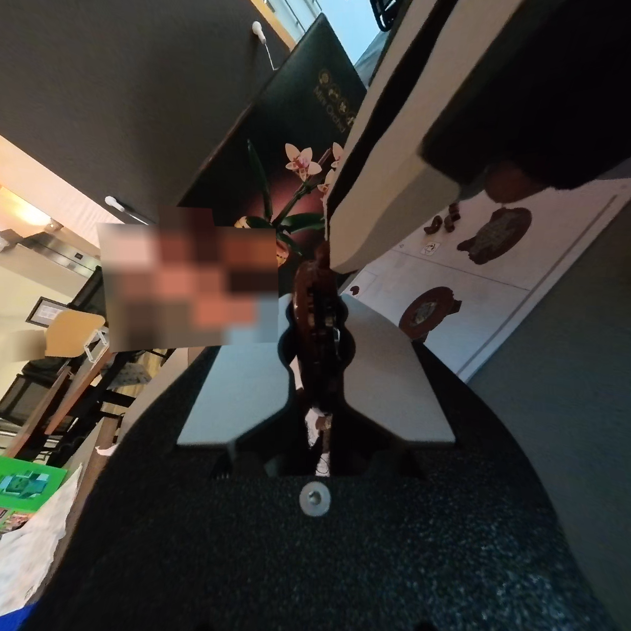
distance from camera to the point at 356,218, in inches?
3.1 in

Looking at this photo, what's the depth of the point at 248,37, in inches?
11.8 in

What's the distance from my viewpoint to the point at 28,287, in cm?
370.8 cm

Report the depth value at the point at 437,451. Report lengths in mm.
61 mm

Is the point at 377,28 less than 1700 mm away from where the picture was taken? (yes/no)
no

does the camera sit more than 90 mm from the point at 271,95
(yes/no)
yes

